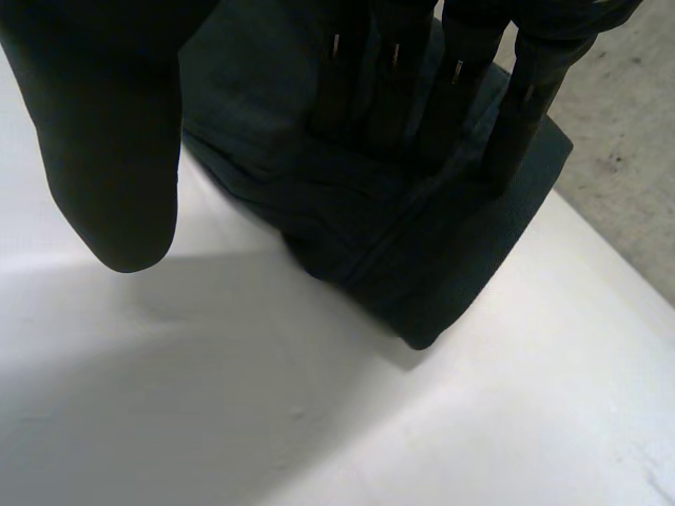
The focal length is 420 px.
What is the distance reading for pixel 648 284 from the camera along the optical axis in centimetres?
52.4

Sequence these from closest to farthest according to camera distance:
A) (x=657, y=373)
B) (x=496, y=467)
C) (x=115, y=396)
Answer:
(x=115, y=396)
(x=496, y=467)
(x=657, y=373)

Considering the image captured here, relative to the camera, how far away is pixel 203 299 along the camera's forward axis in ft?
0.88

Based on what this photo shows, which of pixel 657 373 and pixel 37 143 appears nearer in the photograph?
pixel 37 143

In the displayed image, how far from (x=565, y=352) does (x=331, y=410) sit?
0.25 m

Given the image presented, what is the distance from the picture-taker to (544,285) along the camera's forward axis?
0.43 metres

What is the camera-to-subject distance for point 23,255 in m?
0.24

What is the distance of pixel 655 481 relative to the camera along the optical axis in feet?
1.13

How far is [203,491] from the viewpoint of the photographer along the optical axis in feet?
0.69

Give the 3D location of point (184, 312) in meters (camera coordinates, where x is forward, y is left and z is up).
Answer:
(0.258, 0.093, -0.039)

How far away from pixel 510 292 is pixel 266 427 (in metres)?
0.27

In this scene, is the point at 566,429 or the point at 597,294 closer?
the point at 566,429

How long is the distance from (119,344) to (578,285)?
1.481 feet

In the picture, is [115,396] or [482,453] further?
[482,453]

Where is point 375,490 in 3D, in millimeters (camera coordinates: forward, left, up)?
(246, -25, -144)

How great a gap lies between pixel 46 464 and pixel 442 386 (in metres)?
0.24

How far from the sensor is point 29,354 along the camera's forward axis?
8.35 inches

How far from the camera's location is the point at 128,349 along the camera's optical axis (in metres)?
0.23

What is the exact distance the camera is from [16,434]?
7.59 inches

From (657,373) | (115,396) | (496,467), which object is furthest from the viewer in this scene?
(657,373)

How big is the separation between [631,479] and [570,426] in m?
0.06

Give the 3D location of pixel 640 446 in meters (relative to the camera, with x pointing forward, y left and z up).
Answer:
(0.359, -0.268, -0.172)

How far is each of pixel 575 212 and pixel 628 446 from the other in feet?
1.01
